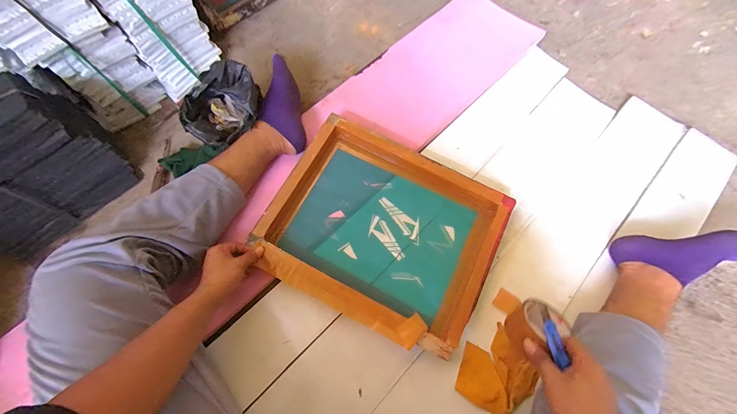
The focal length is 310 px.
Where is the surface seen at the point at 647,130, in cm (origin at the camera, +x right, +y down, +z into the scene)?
(66.6, -18.3, 74.2)

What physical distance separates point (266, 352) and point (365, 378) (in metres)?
0.191

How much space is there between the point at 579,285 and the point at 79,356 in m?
0.838

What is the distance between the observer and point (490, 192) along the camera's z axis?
2.177 feet

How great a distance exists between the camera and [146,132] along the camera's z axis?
740 millimetres

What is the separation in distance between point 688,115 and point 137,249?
1.230 metres

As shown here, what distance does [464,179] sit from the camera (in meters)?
0.680

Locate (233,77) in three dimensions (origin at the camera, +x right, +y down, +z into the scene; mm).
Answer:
(-281, -270, 646)

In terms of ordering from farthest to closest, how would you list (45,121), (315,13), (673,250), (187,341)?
(315,13)
(673,250)
(45,121)
(187,341)

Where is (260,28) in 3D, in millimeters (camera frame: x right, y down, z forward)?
(-303, -499, 870)

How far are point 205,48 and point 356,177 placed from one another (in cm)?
50.1

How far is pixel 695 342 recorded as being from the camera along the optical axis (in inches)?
23.38

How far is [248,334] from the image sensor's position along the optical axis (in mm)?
590

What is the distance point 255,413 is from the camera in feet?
1.777

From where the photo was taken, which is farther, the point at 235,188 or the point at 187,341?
the point at 235,188

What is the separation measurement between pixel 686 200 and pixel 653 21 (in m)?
0.529

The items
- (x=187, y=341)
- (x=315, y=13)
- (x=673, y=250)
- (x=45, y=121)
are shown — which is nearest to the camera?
(x=187, y=341)

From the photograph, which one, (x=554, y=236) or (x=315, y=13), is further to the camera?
(x=315, y=13)

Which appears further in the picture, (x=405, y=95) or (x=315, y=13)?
(x=315, y=13)

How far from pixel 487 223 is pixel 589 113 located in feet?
1.368

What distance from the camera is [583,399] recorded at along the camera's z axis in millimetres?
377

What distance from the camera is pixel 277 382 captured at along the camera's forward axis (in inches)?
22.26

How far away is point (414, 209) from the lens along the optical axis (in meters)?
0.686
